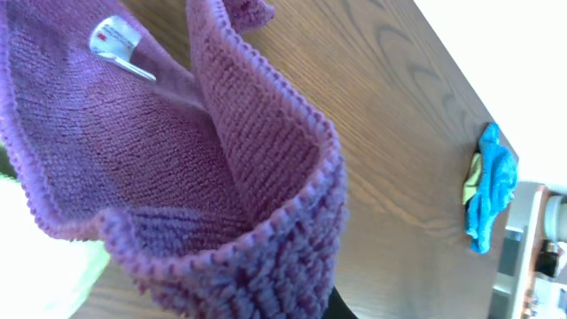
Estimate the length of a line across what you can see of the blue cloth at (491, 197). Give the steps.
True size ≈ 25.2 cm
Edge pixels: (482, 252), (500, 146)
Apparent size = √((500 - 482)² + (252 - 146)²) = 108 px
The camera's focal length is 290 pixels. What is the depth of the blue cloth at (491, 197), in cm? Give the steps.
Distance from the camera = focal length × true size / apparent size = 290 × 25.2 / 108 = 67.7 cm
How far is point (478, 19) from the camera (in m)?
0.491
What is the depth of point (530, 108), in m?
0.674
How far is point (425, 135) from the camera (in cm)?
52.9
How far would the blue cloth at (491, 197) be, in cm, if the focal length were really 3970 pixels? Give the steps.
Distance from the camera = focal length × true size / apparent size = 3970 × 25.2 / 108 = 926.3 cm
